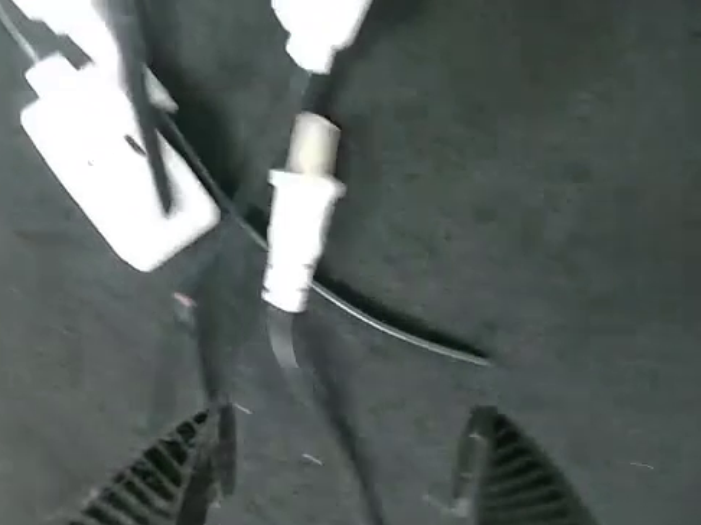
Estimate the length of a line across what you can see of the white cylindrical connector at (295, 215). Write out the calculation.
True size ≈ 5.6 cm
Edge pixels: (267, 301), (327, 121)
Size in pixels = √((327 − 267)² + (301 − 121)²) = 190 px
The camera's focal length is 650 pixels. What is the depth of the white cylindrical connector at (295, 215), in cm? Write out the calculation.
Distance from the camera = focal length × true size ÷ size in pixels = 650 × 5.6 ÷ 190 = 19.2 cm
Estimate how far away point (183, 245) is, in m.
0.205
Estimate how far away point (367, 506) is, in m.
0.235
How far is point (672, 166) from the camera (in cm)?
17.2
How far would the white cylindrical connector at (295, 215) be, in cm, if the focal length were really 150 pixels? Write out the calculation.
Distance from the camera = focal length × true size ÷ size in pixels = 150 × 5.6 ÷ 190 = 4.4 cm
